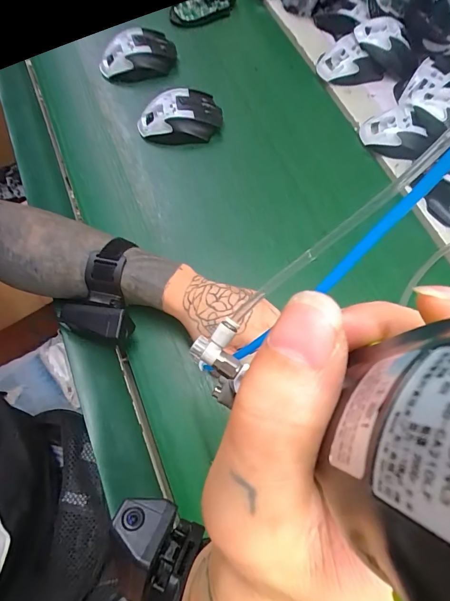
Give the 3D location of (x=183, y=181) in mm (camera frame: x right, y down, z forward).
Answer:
(-71, -203, 614)

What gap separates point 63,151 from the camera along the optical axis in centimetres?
51.5

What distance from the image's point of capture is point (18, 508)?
11.67 inches

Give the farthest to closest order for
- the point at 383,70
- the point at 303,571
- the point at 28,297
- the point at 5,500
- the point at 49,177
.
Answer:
the point at 28,297
the point at 383,70
the point at 49,177
the point at 5,500
the point at 303,571

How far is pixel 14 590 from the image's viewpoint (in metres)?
0.333

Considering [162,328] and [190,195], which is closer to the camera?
[162,328]

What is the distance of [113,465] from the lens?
1.132 feet

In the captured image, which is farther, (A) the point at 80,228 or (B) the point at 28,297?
(B) the point at 28,297

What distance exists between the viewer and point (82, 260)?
0.350m

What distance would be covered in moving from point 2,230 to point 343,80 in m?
0.498

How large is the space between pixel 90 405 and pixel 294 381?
0.333 metres

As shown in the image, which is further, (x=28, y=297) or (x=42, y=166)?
(x=28, y=297)

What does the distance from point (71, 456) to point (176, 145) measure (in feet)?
1.393

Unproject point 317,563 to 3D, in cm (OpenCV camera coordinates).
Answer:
(2.3, 6.4, 8.7)

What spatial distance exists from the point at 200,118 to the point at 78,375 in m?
0.367

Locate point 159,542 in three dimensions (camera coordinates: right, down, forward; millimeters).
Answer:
(-34, 123, 183)

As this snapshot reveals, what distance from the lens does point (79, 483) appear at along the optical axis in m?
0.411

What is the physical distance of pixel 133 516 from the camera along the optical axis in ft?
0.623

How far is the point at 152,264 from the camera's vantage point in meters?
0.360

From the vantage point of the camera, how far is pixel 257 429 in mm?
74

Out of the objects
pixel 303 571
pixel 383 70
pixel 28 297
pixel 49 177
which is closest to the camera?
pixel 303 571

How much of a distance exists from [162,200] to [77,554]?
537 mm
